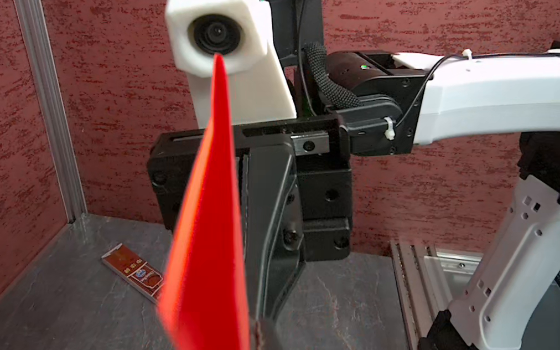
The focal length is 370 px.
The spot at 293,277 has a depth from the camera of 169 millimeters.
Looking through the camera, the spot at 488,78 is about 281 millimeters away.
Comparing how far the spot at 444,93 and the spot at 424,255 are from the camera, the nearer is the spot at 444,93.
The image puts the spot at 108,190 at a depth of 865 millimeters.
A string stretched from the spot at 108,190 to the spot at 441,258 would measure 742 millimeters.
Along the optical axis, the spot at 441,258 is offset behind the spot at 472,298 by 343 millimeters.
